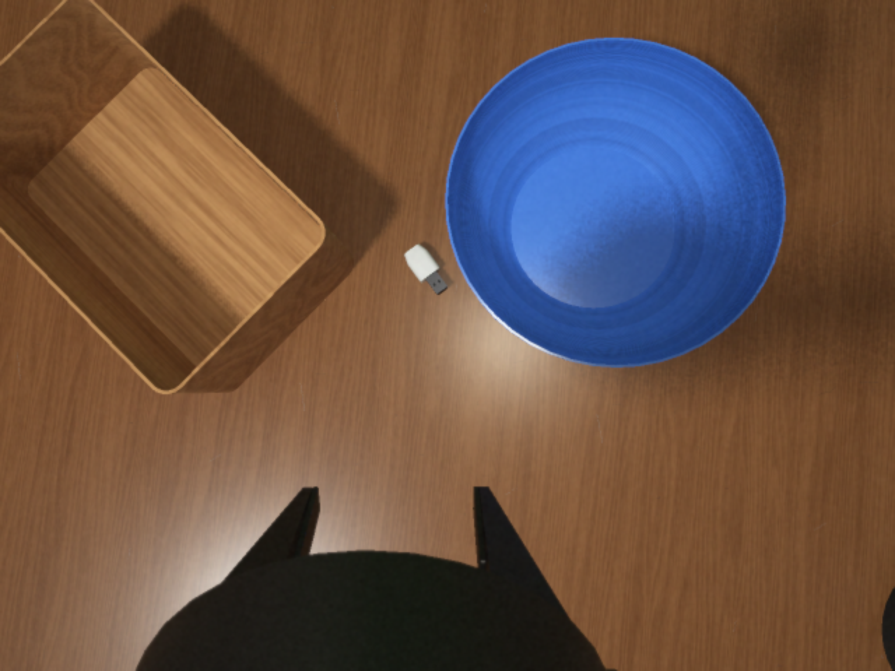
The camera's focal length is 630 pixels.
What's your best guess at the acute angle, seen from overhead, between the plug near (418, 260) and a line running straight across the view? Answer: Roughly 54 degrees
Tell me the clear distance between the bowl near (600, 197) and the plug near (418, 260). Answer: Roughly 1.2 in
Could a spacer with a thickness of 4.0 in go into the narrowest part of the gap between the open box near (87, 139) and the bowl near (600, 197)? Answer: No
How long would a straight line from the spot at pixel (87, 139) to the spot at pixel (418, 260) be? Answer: Roughly 9.0 in
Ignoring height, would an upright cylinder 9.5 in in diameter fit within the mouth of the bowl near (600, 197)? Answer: No
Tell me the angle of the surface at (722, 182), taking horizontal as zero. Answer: Roughly 52 degrees
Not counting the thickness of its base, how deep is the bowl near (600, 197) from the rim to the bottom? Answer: Roughly 2.2 in
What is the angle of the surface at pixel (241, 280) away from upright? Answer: Roughly 90 degrees
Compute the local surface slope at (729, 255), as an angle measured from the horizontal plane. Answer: Roughly 55 degrees
